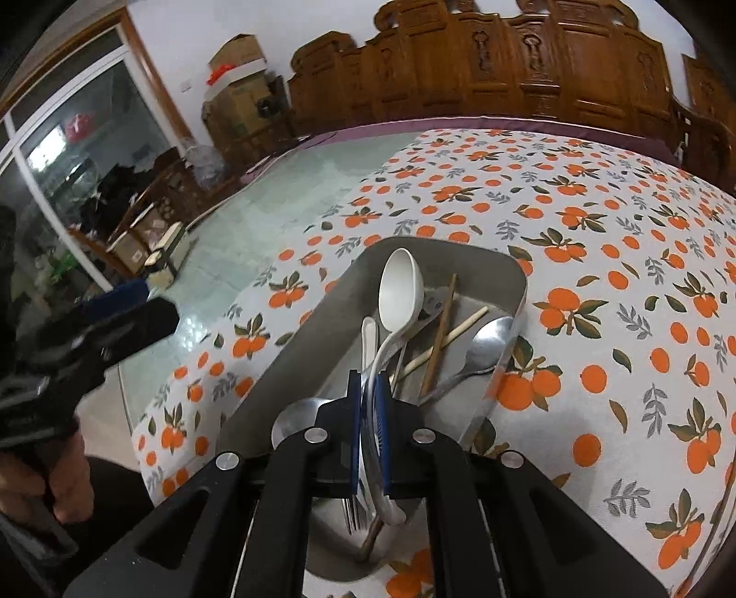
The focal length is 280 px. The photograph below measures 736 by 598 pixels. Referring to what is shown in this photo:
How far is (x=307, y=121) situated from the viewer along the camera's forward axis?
1.51m

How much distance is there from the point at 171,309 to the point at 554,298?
24.8 centimetres

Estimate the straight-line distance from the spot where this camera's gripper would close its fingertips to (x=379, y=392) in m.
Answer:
0.02

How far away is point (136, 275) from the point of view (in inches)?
47.37

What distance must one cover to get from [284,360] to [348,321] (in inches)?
2.45

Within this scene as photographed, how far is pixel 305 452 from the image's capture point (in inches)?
2.80

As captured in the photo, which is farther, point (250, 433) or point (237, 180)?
point (237, 180)

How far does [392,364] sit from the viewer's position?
0.20m

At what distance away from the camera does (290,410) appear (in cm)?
17.0

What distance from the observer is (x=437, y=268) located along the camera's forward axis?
0.21 meters

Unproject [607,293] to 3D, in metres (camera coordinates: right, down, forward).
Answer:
(0.197, -0.014, 0.169)

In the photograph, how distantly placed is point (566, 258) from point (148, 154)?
2458 mm

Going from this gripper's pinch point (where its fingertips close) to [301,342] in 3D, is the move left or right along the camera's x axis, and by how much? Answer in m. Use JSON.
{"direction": "left", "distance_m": 0.044}

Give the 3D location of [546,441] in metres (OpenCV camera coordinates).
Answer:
(0.107, 0.078, 0.130)

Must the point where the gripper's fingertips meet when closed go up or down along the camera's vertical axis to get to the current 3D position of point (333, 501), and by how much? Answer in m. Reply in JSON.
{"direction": "down", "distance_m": 0.085}

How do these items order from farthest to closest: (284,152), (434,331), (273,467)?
(284,152) > (434,331) > (273,467)

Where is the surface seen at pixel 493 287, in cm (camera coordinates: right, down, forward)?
(9.0, -1.6, 18.6)

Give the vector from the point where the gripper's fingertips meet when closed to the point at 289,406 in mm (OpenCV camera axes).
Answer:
(-51, 26, 43)

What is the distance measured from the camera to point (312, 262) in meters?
0.33

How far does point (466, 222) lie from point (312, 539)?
314 millimetres

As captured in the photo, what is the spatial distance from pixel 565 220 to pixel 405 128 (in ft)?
3.34

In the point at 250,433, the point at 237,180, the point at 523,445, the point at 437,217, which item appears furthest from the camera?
the point at 237,180

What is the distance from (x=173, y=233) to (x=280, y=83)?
1707mm

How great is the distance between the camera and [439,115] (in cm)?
102.1

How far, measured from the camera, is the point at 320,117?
1.45 m

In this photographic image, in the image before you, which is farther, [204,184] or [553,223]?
[204,184]
